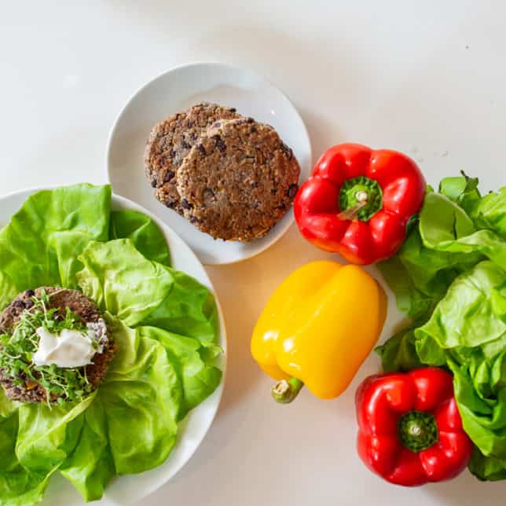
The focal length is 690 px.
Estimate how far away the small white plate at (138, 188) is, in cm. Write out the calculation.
Endpoints: (132, 96), (292, 223)
Physical size ≈ 15.0 cm
Apparent size = √((292 − 132)² + (223 − 96)²) = 204 px
Distance = focal length × physical size / apparent size = 690 × 15.0 / 204 = 50.7 cm
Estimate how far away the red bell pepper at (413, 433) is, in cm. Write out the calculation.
Endpoints: (416, 368), (416, 486)
Physical size ≈ 7.9 cm
Apparent size = 486 − 368 = 118 px
Distance = focal length × physical size / apparent size = 690 × 7.9 / 118 = 46.2 cm
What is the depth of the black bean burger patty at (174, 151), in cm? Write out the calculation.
Endpoints: (228, 107), (167, 207)
Physical size ≈ 8.4 cm
Apparent size = √((228 − 167)² + (207 − 107)²) = 117 px
Distance = focal length × physical size / apparent size = 690 × 8.4 / 117 = 49.5 cm
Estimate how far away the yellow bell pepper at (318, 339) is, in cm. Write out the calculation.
Endpoints: (318, 260), (318, 398)
Physical size ≈ 9.6 cm
Apparent size = 398 − 260 = 138 px
Distance = focal length × physical size / apparent size = 690 × 9.6 / 138 = 48.0 cm
